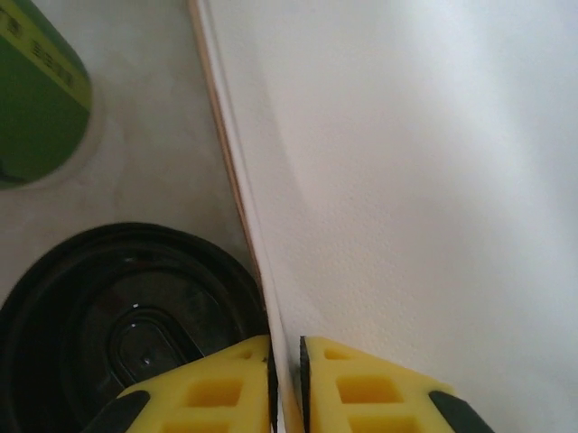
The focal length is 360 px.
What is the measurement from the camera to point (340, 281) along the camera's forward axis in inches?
5.38

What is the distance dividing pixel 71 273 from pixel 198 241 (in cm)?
4.1

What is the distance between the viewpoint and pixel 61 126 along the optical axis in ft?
0.39

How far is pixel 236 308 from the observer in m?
0.12

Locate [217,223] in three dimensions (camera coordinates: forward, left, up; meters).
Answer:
(0.144, 0.029, -0.001)

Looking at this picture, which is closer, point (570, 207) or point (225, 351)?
point (225, 351)

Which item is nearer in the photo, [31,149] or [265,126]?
[31,149]

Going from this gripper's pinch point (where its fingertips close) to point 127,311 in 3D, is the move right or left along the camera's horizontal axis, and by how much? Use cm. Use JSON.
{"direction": "left", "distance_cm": 5.7}

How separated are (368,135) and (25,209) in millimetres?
144

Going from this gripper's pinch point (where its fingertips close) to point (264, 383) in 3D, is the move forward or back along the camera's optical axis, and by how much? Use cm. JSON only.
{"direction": "back", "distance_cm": 2.6}

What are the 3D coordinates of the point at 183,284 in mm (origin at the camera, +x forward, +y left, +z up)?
(124, 37, -22)

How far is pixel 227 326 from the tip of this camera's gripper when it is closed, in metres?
0.04

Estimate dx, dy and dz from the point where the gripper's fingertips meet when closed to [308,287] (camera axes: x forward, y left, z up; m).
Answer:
(0.042, -0.007, 0.010)

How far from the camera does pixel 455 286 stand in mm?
140

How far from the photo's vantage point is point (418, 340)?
0.446 feet

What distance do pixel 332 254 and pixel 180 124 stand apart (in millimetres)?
82

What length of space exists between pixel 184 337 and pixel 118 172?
73 millimetres

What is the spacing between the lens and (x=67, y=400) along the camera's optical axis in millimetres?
117

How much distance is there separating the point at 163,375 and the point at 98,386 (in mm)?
70

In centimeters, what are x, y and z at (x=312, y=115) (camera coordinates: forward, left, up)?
(14.5, -1.0, 4.3)

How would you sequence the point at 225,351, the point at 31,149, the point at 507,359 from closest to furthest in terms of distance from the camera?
the point at 225,351 → the point at 31,149 → the point at 507,359

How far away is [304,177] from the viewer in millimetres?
141

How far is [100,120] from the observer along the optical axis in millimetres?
147

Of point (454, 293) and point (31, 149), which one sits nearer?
point (31, 149)

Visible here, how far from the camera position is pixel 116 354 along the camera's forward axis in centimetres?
12.3

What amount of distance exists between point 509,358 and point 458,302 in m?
0.03

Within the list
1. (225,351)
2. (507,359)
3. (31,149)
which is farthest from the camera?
(507,359)
